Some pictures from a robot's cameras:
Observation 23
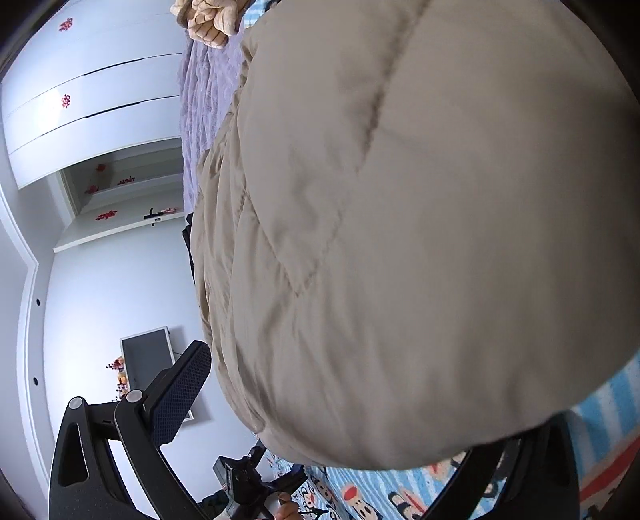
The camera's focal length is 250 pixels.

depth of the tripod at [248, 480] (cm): 26
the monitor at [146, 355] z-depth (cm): 145
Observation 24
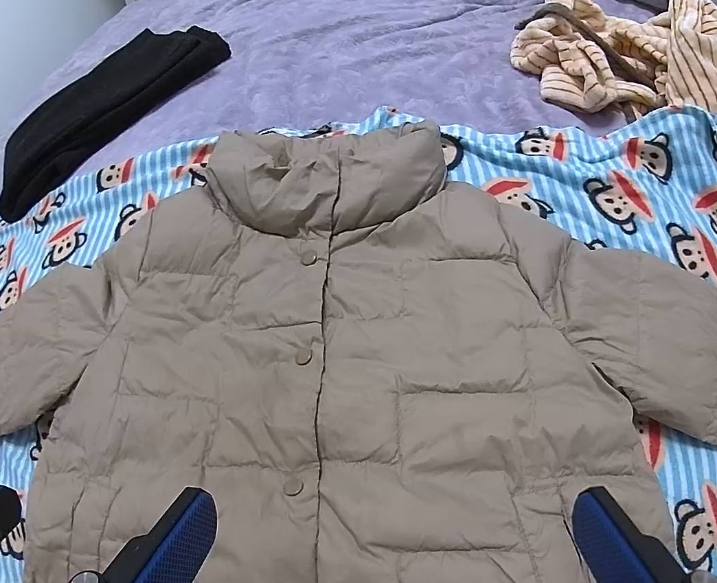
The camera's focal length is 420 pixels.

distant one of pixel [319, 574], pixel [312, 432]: pixel [312, 432]
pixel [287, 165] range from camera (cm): 41
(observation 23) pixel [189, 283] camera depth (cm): 193
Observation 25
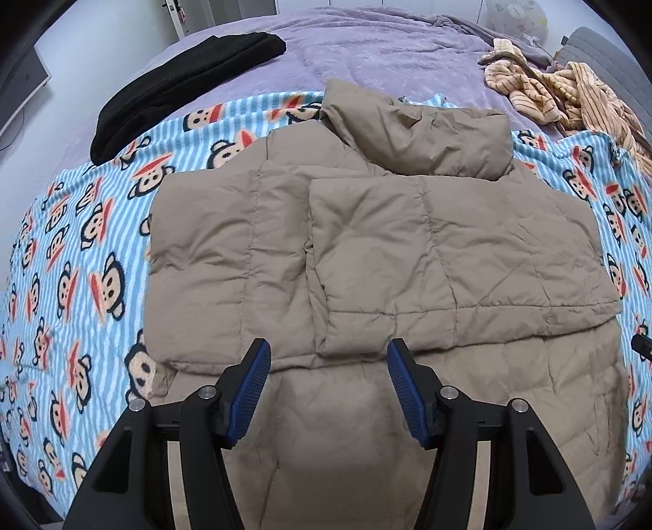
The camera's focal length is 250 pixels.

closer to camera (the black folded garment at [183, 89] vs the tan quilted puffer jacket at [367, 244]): tan quilted puffer jacket
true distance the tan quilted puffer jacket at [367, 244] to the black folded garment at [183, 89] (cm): 47
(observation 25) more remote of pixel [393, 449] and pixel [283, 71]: pixel [283, 71]
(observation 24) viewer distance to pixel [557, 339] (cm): 31
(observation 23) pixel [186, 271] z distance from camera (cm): 197
